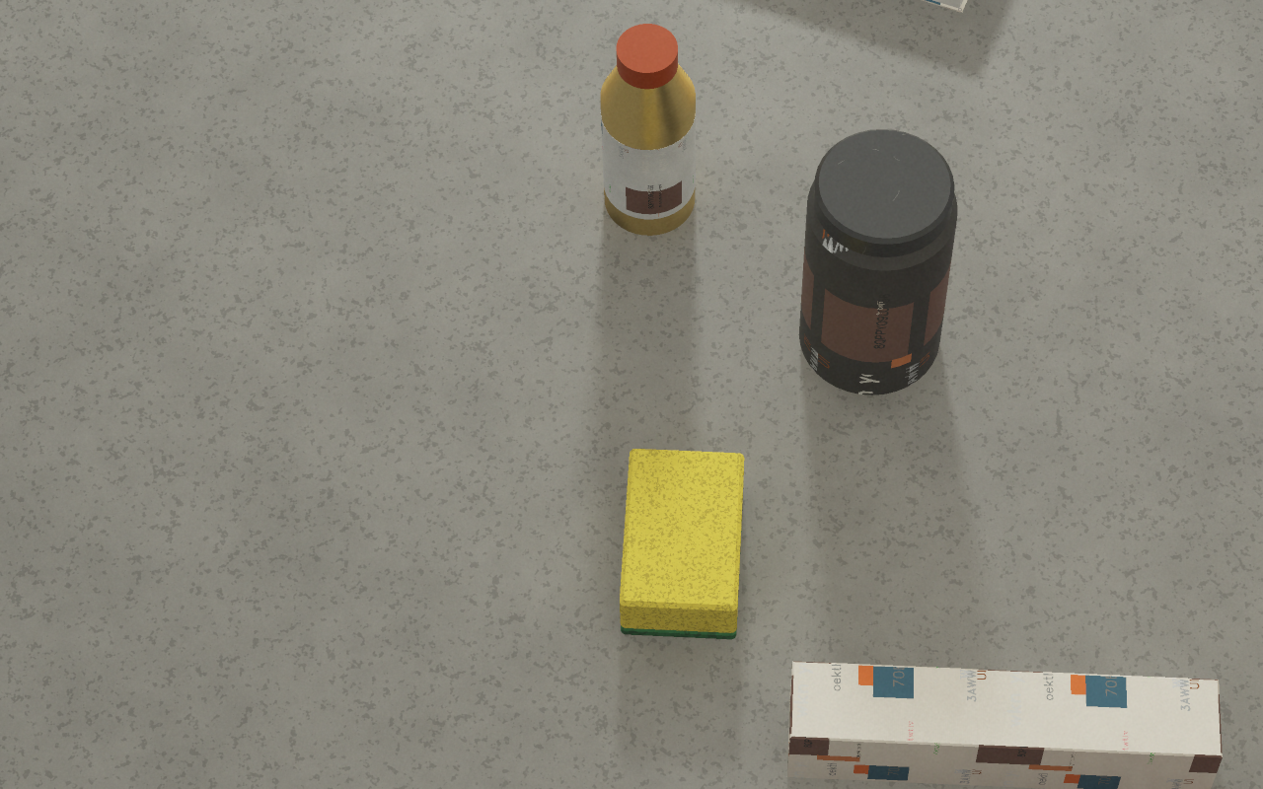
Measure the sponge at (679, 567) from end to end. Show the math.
True size ~ 9.1 cm
Opposite edges: (677, 637), (685, 450)
Apparent size = sqrt((685 - 677)**2 + (637 - 450)**2) = 187 px
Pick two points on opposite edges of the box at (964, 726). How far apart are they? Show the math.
True size ~ 19.4 cm
Opposite edges: (789, 719), (1220, 737)
Apparent size = sqrt((1220 - 789)**2 + (737 - 719)**2) = 431 px
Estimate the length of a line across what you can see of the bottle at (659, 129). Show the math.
True size ~ 4.7 cm
Opposite edges: (601, 129), (695, 129)
Apparent size = 695 - 601 = 94 px
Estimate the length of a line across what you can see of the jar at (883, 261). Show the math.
True size ~ 6.9 cm
Opposite edges: (804, 256), (950, 267)
Apparent size = sqrt((950 - 804)**2 + (267 - 256)**2) = 146 px
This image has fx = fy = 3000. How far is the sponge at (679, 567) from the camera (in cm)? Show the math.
Depth = focal length * true size / apparent size = 3000 * 9.1 / 187 = 146.0 cm
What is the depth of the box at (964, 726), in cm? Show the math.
Depth = focal length * true size / apparent size = 3000 * 19.4 / 431 = 135.0 cm
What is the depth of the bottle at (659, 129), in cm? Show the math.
Depth = focal length * true size / apparent size = 3000 * 4.7 / 94 = 150.0 cm
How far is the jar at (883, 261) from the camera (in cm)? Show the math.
Depth = focal length * true size / apparent size = 3000 * 6.9 / 146 = 141.8 cm
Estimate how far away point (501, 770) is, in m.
1.401
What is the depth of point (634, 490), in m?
1.439
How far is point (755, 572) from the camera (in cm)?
145.2
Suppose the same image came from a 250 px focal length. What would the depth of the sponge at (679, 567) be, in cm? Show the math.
Depth = focal length * true size / apparent size = 250 * 9.1 / 187 = 12.2 cm
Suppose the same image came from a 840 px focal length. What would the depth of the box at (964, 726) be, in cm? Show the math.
Depth = focal length * true size / apparent size = 840 * 19.4 / 431 = 37.8 cm
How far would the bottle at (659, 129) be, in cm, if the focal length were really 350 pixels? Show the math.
Depth = focal length * true size / apparent size = 350 * 4.7 / 94 = 17.5 cm
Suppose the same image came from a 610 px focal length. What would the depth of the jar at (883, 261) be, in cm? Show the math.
Depth = focal length * true size / apparent size = 610 * 6.9 / 146 = 28.8 cm
